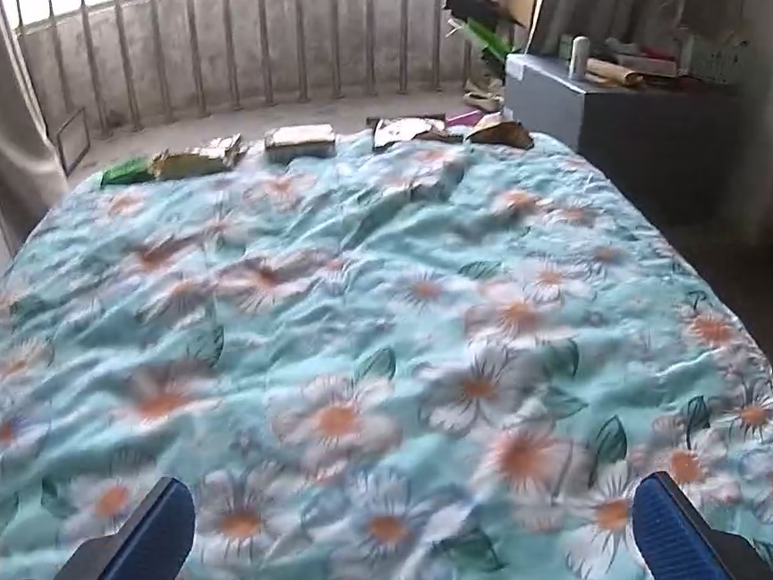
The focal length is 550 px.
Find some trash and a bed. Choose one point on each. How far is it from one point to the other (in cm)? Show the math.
Trash: pixel (306, 142), depth ≈ 55.2 cm
Bed: pixel (376, 333), depth ≈ 33.9 cm
Difference in the image plane ≈ 22.1 cm
Depth difference = 55.2 − 33.9 = 21.3 cm
Distance = √(difference in the image plane² + depth difference²) = √(22.1² + 21.3²) = 30.7 cm
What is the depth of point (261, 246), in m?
0.421
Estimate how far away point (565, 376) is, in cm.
31.2
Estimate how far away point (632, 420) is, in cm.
28.6
